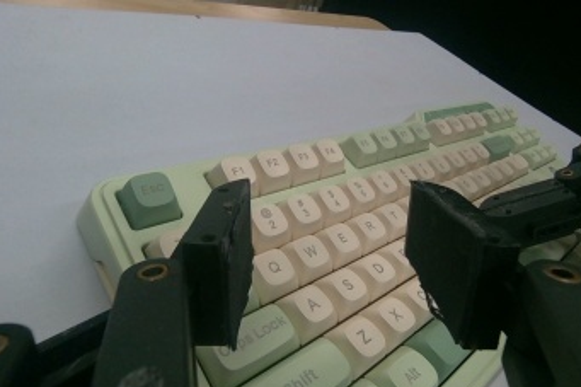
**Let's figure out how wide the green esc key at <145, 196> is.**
1.9 cm

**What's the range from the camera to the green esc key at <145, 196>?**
13.4 cm

